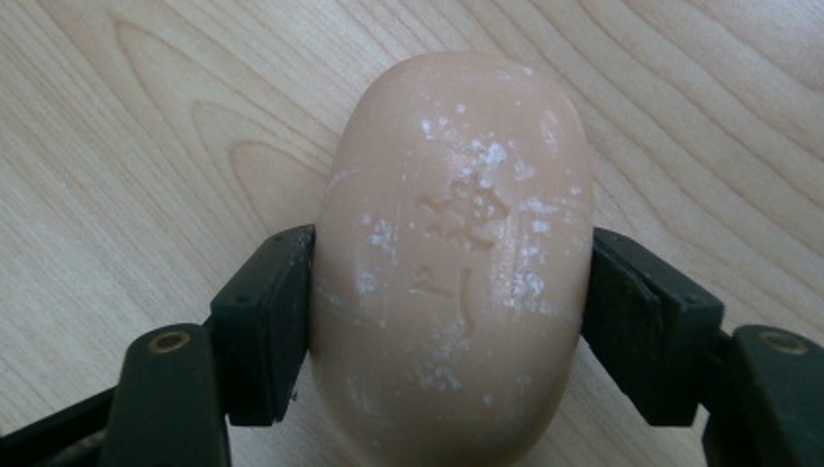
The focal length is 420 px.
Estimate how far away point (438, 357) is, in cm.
6.9
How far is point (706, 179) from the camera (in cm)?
10.8
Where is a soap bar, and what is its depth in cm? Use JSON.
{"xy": [449, 269], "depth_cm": 6.9}
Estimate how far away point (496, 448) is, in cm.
7.2
